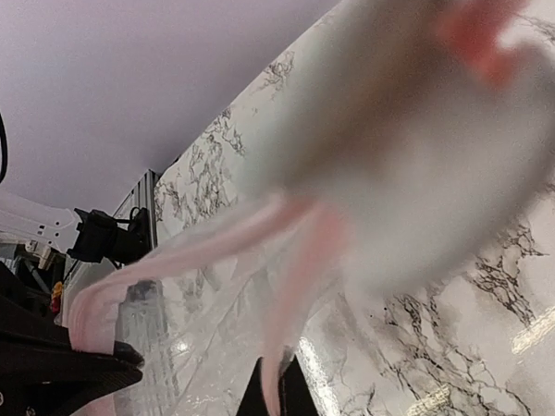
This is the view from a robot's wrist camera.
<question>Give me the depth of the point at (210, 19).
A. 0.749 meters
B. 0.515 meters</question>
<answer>B.</answer>
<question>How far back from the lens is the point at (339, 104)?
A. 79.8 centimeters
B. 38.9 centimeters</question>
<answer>B.</answer>
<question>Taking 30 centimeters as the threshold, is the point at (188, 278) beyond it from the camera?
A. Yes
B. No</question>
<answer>A.</answer>
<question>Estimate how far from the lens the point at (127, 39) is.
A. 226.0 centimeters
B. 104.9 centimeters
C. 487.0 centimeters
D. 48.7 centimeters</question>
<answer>D.</answer>
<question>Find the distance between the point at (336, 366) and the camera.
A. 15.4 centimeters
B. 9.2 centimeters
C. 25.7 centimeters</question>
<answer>C.</answer>
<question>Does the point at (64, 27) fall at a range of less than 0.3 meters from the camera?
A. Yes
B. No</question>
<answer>B.</answer>
